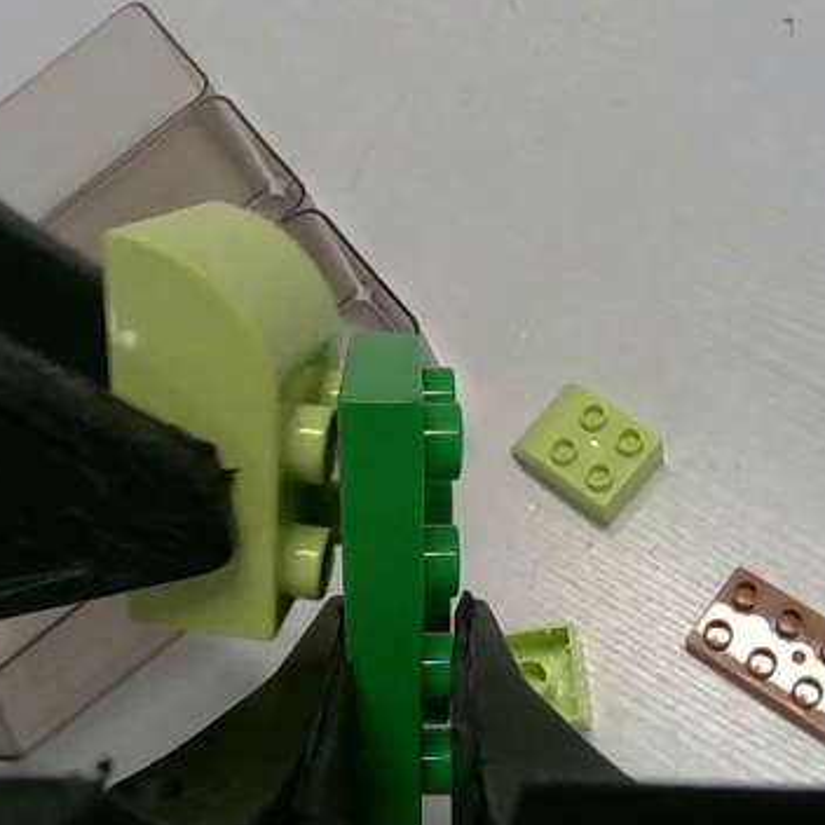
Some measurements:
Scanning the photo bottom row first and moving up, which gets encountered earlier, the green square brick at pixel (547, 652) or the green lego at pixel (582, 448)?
the green square brick
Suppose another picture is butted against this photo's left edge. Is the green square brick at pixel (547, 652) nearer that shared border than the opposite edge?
no
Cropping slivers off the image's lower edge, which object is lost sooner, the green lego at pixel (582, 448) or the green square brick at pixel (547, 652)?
the green square brick
